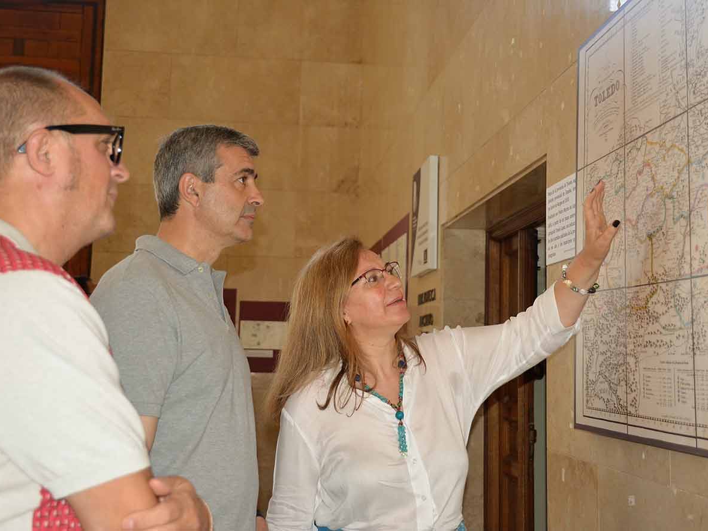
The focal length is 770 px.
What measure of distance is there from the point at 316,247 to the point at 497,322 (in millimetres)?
3031

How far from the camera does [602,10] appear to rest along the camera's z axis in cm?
249

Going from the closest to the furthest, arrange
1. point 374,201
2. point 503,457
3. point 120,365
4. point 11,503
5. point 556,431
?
point 11,503
point 120,365
point 556,431
point 503,457
point 374,201

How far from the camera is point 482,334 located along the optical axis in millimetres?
2350

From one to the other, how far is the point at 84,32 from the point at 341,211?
293cm

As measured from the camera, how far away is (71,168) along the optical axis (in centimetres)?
113

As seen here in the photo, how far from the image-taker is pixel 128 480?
894mm

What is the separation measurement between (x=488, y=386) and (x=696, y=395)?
0.65 meters

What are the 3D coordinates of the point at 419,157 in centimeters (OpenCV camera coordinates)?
(43, -71, 510)

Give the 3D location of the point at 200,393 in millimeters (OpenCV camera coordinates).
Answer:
(-335, 279, 1685)

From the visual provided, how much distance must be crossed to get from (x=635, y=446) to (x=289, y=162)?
5.37 m

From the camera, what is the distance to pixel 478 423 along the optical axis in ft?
14.4

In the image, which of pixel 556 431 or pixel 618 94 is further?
pixel 556 431

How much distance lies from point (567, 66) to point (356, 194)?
4.56 m

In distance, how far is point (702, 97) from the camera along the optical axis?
187cm

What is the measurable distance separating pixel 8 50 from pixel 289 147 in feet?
8.94

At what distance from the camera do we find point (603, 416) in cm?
235

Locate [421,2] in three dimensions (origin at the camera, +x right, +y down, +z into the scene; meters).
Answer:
(0.45, -1.77, 5.21)

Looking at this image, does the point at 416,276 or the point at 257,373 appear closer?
the point at 416,276

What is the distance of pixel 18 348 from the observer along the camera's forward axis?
865mm

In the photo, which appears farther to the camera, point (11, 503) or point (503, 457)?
point (503, 457)

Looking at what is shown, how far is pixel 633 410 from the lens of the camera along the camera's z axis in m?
2.16

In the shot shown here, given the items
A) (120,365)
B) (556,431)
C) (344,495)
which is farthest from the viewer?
(556,431)
